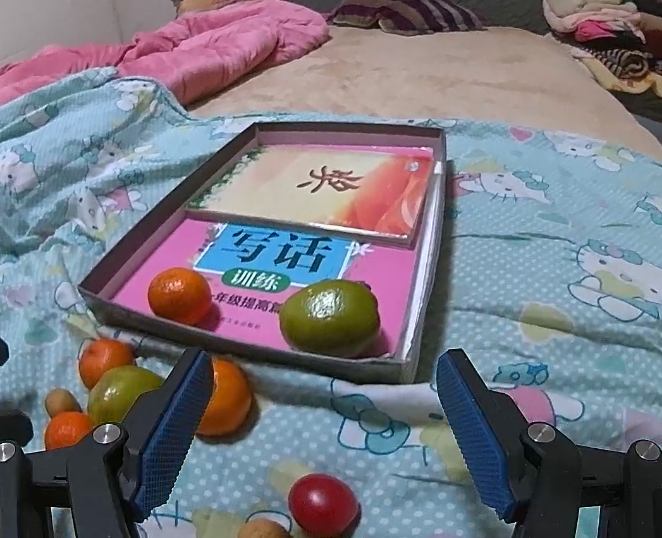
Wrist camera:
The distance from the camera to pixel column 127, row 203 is 355 millimetres.
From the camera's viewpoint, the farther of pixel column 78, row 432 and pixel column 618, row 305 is pixel column 618, row 305.
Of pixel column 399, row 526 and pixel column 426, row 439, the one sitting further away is pixel column 426, row 439.
